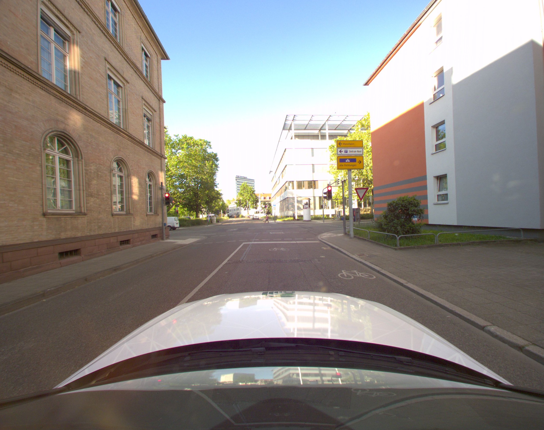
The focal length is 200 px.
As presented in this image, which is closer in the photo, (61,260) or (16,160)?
(16,160)

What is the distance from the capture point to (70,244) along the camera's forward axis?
7.14 meters

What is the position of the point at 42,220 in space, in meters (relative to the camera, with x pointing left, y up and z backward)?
(7.21, -0.19, -6.29)

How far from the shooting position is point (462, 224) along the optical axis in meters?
9.92

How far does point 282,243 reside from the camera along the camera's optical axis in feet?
35.7

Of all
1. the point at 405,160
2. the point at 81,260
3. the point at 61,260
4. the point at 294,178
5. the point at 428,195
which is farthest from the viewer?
the point at 294,178

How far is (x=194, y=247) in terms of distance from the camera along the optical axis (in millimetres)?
10894

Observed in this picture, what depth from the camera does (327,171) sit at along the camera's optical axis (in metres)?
40.3

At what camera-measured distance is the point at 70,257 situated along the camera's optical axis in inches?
283

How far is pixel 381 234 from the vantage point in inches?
390

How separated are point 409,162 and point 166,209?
16995 millimetres

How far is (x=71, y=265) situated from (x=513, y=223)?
1630cm

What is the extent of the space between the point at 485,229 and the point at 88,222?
55.1ft

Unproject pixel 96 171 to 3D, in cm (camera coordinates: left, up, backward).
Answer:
(755, 174, -858)

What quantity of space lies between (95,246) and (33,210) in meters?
2.61

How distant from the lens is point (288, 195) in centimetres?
4707

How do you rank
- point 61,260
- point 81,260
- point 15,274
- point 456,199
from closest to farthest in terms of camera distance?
1. point 15,274
2. point 61,260
3. point 81,260
4. point 456,199

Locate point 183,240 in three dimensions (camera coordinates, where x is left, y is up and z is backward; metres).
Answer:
(6.54, -1.84, -14.45)

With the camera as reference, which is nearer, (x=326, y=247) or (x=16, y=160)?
(x=16, y=160)

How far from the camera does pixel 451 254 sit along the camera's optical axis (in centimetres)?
638

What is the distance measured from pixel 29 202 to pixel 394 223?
12780mm

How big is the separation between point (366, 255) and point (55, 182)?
11.2 meters

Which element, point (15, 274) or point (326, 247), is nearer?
point (15, 274)
